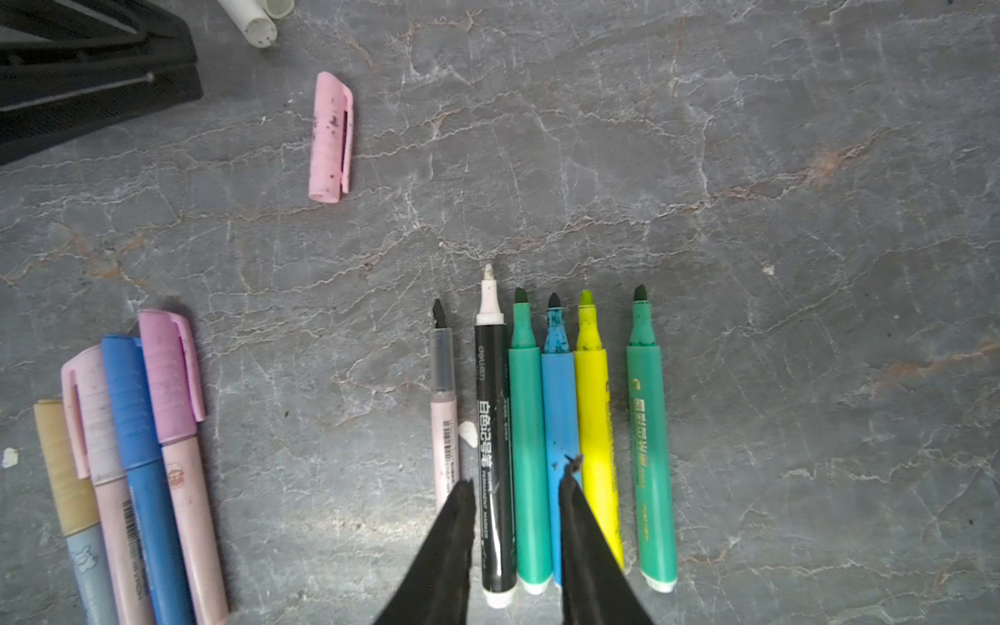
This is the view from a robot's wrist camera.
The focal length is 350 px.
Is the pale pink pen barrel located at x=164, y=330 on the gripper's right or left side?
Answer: Left.
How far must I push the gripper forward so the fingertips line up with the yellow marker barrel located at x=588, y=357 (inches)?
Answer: About 2.7 inches.
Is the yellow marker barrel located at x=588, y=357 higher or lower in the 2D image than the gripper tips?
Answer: Higher.
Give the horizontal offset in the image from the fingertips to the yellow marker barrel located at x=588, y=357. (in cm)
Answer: Right: 3.5 centimetres.
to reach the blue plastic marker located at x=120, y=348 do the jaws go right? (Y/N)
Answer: N.
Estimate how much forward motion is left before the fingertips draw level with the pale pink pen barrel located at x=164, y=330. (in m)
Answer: About 0.080 metres.
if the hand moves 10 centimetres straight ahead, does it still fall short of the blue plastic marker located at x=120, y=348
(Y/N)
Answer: N.
